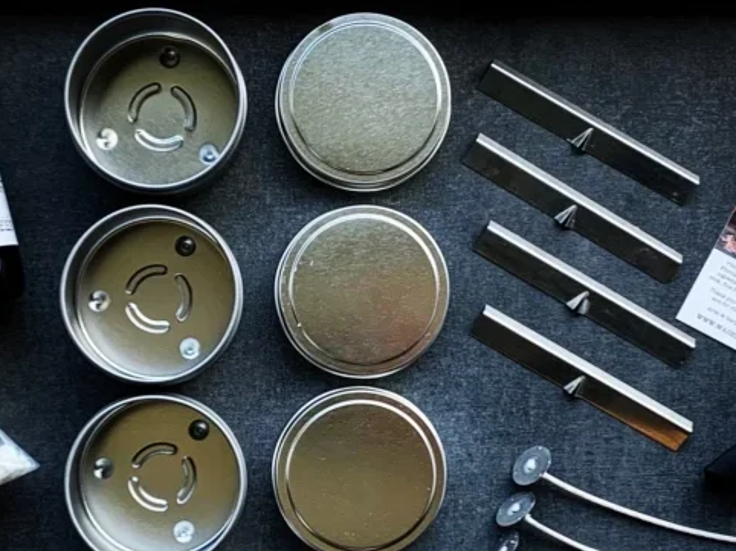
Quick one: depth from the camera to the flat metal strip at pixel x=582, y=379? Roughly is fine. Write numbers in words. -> sixty-six centimetres
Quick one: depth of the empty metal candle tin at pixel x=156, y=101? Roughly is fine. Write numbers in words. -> sixty-four centimetres
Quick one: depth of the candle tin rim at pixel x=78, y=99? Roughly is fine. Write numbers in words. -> sixty-four centimetres
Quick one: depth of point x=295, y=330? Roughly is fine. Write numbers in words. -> sixty-four centimetres
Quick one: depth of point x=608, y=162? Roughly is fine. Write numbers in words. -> sixty-six centimetres
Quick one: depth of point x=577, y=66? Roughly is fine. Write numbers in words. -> sixty-six centimetres
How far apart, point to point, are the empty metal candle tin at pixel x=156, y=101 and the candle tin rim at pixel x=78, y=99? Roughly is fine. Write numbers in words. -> three centimetres
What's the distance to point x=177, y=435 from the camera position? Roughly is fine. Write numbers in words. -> sixty-three centimetres
